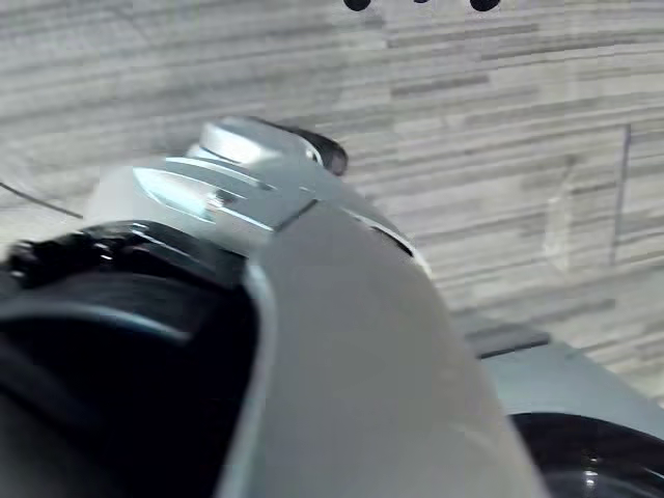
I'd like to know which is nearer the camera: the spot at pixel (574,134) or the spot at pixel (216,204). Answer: the spot at pixel (216,204)
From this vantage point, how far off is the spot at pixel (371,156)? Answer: 59.0 centimeters
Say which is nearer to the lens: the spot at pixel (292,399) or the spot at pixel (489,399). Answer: the spot at pixel (292,399)
